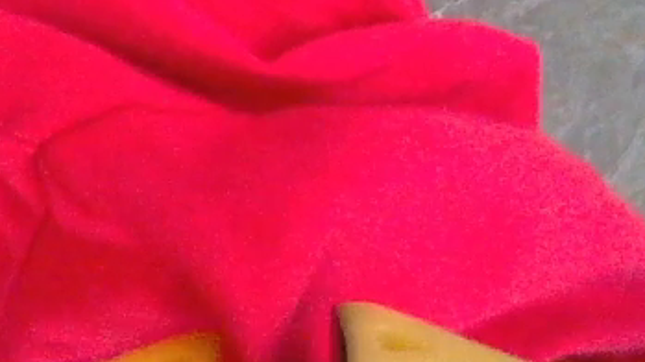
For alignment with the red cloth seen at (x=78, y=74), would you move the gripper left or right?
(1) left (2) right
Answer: (1) left
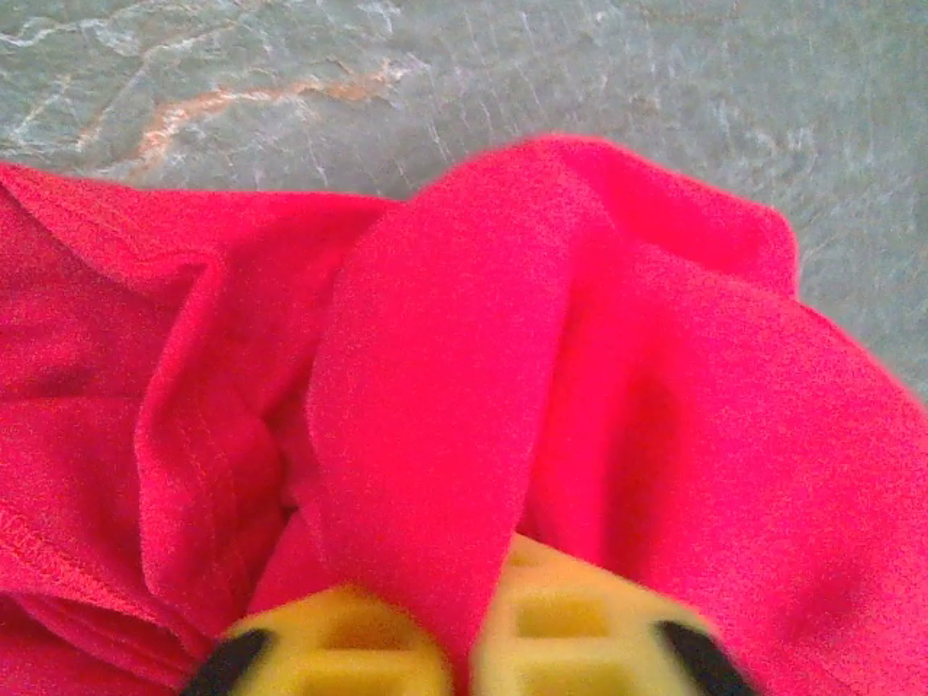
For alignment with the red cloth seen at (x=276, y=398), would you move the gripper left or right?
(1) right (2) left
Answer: (2) left
